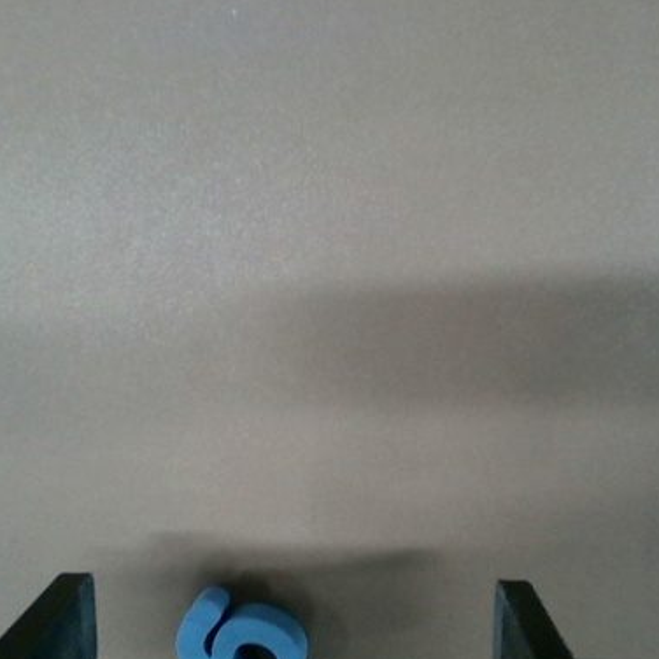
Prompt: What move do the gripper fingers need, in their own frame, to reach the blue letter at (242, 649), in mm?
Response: Left: 15 millimetres / down: 15 millimetres / forward: 10 millimetres

